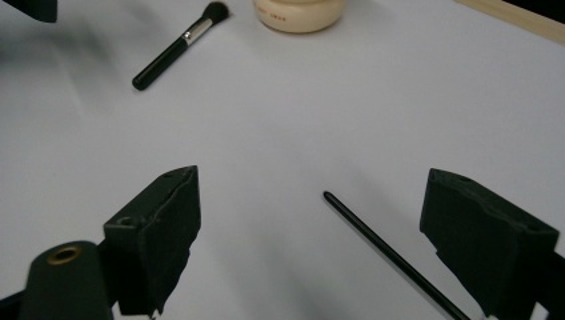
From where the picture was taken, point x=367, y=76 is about 269 mm away.
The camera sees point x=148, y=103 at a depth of 258 mm.
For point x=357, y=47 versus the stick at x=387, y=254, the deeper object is point x=357, y=47.
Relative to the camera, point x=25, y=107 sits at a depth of 261 mm.
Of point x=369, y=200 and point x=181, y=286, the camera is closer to point x=181, y=286.
